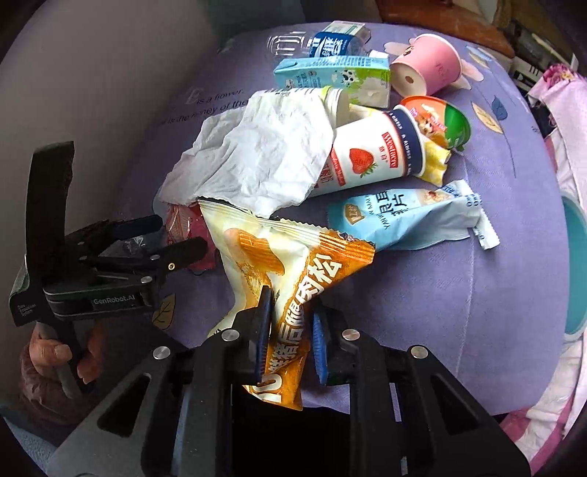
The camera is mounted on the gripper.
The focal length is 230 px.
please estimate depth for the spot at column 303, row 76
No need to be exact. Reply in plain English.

From where the picture was taken, the spot at column 303, row 76 is about 192 millimetres away.

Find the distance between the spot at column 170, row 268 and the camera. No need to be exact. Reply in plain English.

The spot at column 170, row 268 is at a depth of 135 millimetres.

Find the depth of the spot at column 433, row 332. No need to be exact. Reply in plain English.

From where the picture was taken, the spot at column 433, row 332 is about 131 millimetres away.

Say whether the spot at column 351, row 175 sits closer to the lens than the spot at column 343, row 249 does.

Nope.

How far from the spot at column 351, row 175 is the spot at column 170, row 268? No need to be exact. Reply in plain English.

The real-world distance between the spot at column 170, row 268 and the spot at column 351, row 175 is approximately 139 millimetres.

